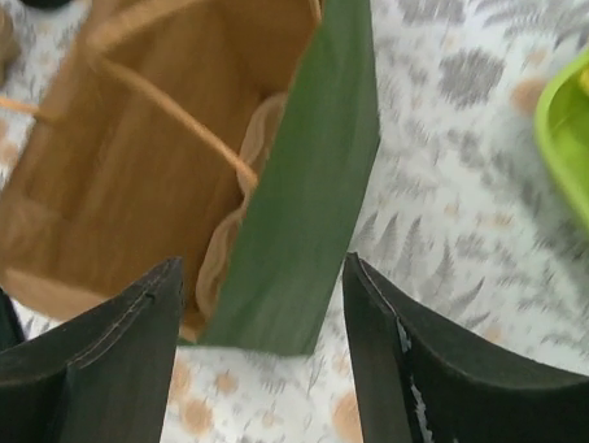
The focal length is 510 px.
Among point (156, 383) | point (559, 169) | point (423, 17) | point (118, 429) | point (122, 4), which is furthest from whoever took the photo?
point (423, 17)

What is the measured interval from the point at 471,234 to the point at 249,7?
25.8cm

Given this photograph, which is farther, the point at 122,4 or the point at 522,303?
the point at 522,303

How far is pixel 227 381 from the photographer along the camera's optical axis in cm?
44.5

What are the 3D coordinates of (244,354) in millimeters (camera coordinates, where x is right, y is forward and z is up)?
(-44, 448, -115)

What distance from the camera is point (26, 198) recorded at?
21.8cm

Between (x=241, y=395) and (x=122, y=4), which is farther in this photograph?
(x=241, y=395)

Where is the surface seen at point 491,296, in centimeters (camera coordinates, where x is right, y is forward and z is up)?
(15.9, 42.4, -6.1)

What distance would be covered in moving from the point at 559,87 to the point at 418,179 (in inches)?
5.21

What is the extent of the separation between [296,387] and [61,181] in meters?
0.275

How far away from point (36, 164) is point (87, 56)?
0.059 m

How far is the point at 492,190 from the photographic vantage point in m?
0.446

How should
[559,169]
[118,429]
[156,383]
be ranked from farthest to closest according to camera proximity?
[559,169] > [156,383] > [118,429]

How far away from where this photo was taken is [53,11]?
601 millimetres

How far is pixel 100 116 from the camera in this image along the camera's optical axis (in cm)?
26.5

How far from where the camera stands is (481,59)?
18.88 inches

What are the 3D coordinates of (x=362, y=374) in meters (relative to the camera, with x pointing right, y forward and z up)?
(0.016, 0.121, -0.036)

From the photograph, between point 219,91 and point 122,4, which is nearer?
point 122,4

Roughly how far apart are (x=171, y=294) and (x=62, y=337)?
4.4cm

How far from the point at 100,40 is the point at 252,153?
21.4 centimetres

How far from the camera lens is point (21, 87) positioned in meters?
0.580

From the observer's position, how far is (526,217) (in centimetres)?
43.5

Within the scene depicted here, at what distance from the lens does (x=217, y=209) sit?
17.03 inches
